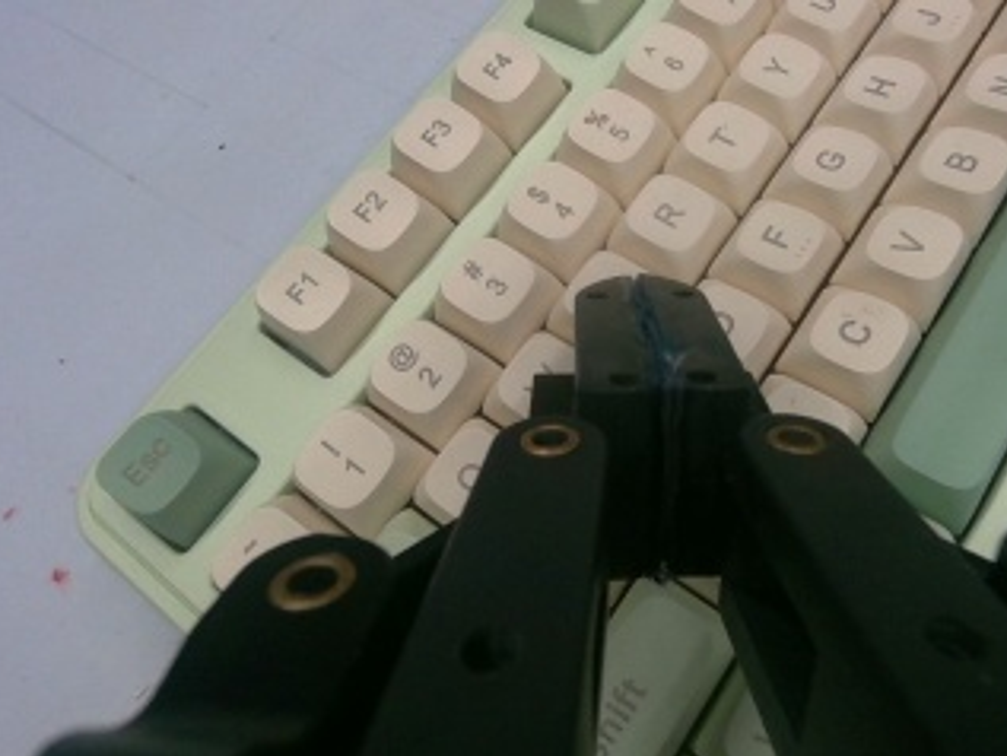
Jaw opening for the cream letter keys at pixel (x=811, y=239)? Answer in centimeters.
1.6 centimeters
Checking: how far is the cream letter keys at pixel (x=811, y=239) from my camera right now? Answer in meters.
0.116 meters
